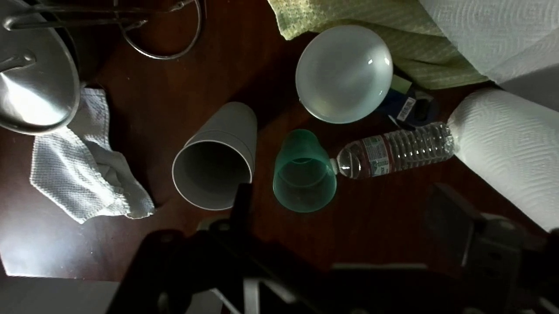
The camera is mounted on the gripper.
Operator: What distance separates the point at (414, 176) from the bowl at (344, 74)? Round it.
Robot: Roughly 24 cm.
Operator: What distance separates the tall white container at (214, 174) from the point at (47, 39)? Round it.
Robot: Roughly 26 cm.
Operator: What distance separates the point at (156, 221) from the point at (350, 257)? Round it.
Robot: Roughly 40 cm.
Operator: What distance separates the point at (452, 239) from the point at (117, 76)? Round it.
Robot: Roughly 53 cm.
Operator: Say the depth of the point at (452, 239). Round it.
Robot: Its depth is about 14 cm.
Operator: Is the tall white container at (214, 174) less than 100 cm away from where the picture was taken? Yes or no?
Robot: yes
